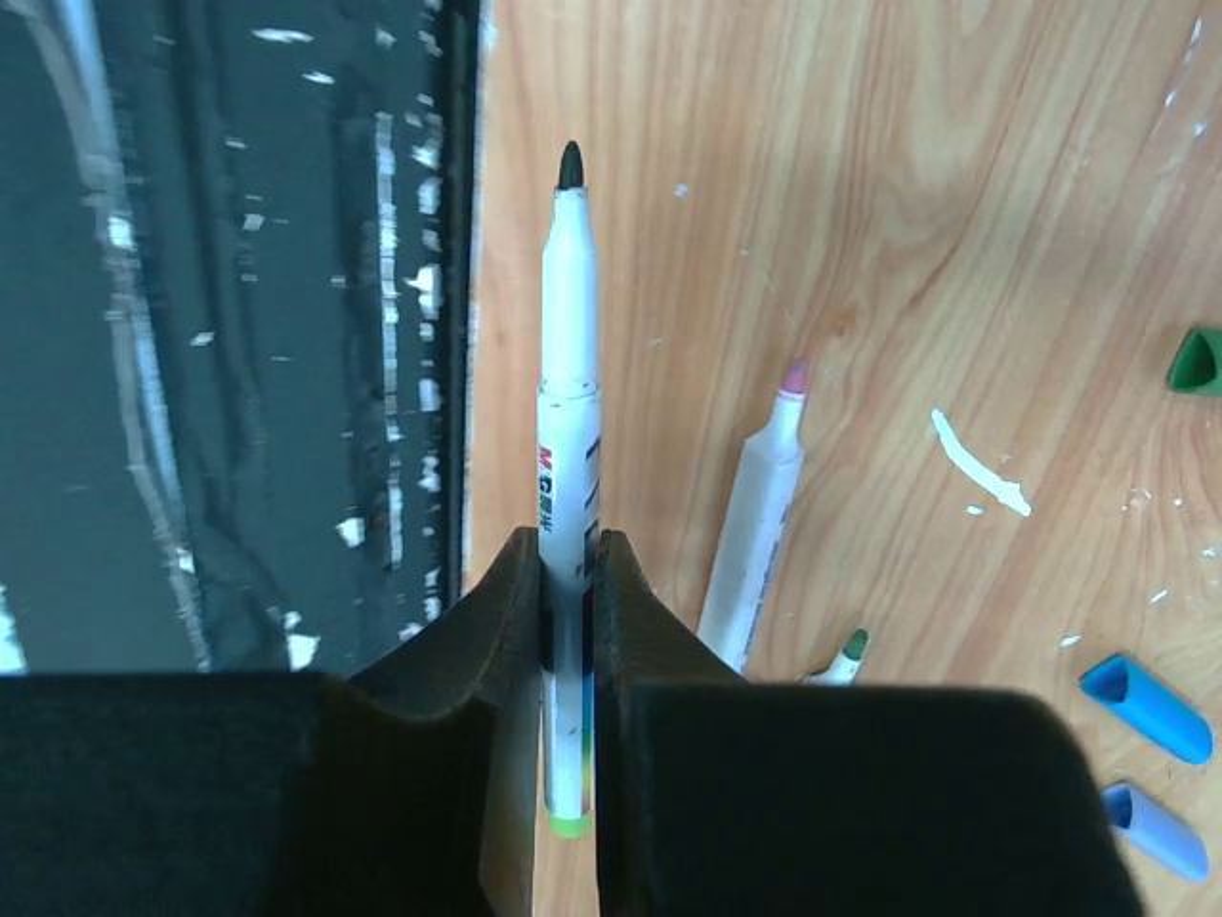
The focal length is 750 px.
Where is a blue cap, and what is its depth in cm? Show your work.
Location: (1117, 682)
Edge pixels: (1137, 728), (1166, 688)
Size in the image = sqrt((1166 - 1137)^2 + (728 - 688)^2) = 49 px
Physical size ≈ 1.2 cm
Distance from the camera = focal length * physical size / size in the image = 750 * 1.2 / 49 = 18.4 cm
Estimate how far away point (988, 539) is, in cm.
16.5
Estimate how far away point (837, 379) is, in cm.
15.1
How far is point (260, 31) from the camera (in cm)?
13.2
